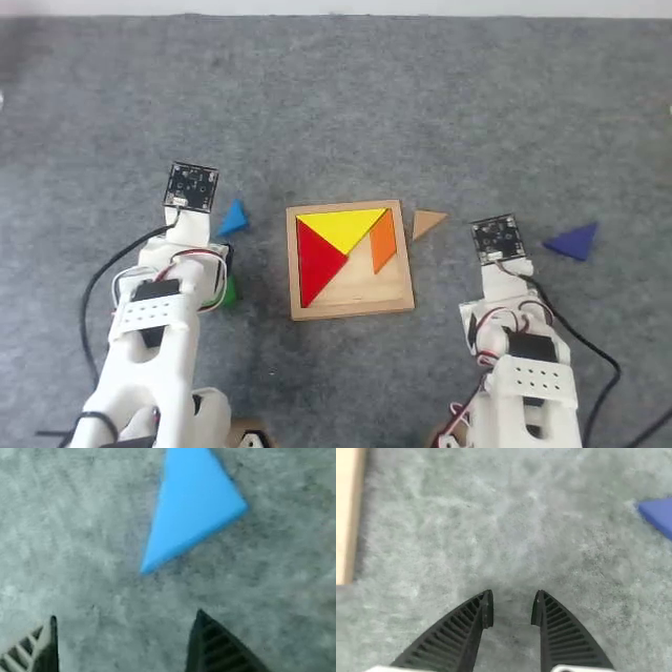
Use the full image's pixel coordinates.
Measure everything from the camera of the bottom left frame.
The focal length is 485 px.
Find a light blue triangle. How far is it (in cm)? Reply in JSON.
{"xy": [191, 493], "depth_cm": 13.7}
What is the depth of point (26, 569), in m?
0.148
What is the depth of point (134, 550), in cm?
14.4
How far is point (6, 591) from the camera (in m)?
0.148
